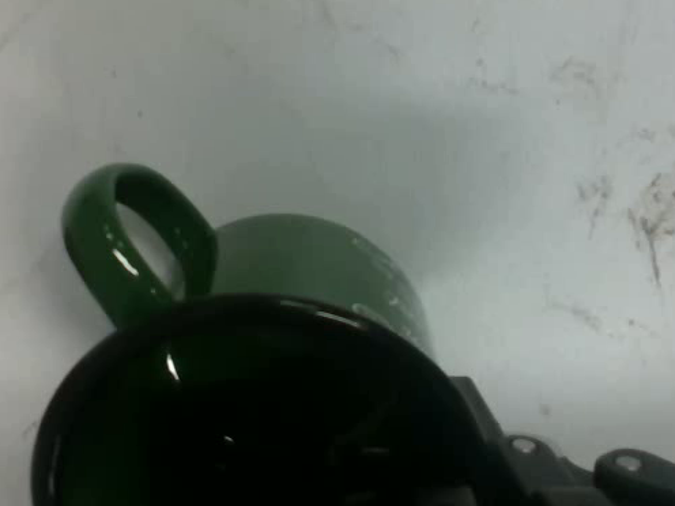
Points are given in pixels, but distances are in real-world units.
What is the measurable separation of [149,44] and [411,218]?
0.086m

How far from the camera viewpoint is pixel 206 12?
219 millimetres

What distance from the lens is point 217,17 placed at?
0.220m

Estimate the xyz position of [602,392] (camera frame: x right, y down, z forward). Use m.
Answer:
(0.079, 0.042, 0.250)

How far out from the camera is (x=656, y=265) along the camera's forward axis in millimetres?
240

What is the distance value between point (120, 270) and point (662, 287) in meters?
0.163

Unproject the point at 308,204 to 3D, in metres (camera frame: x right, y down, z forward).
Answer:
(-0.008, -0.014, 0.233)

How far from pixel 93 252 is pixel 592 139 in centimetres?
14.4

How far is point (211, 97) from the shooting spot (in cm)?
22.5

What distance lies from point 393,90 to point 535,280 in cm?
6.9

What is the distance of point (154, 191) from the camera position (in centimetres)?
18.6

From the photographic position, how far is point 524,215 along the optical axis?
0.235m

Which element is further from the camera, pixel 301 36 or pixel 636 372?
pixel 636 372

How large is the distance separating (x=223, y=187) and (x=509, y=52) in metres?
0.086

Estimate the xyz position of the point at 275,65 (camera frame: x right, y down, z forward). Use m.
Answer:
(-0.017, -0.051, 0.223)

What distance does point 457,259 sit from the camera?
0.238 m

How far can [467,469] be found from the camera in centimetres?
14.4

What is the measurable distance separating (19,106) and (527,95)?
0.138m

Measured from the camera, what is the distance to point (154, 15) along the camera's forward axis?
21.9 centimetres

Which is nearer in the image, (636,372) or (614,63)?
(614,63)
